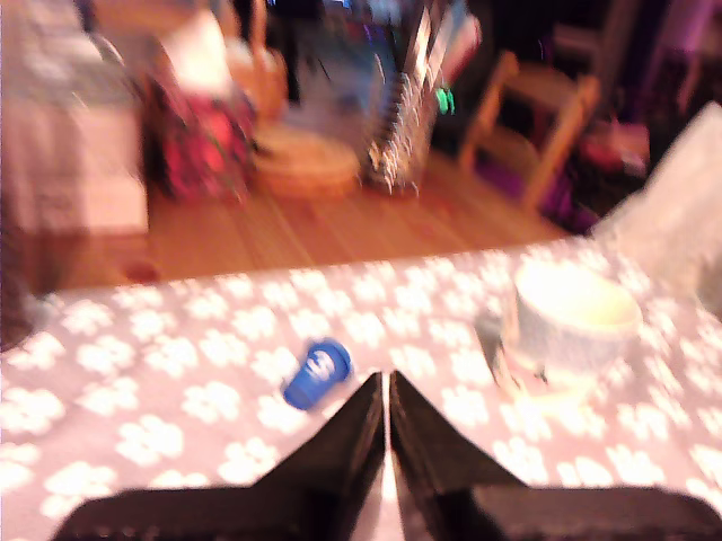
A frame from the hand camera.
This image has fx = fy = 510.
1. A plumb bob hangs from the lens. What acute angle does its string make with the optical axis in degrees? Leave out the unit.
62
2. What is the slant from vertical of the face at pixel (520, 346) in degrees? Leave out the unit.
3
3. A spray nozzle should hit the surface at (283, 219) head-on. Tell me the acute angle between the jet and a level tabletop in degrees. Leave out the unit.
90
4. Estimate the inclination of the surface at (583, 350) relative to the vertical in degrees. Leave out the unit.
5
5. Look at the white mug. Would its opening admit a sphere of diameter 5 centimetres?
Yes.
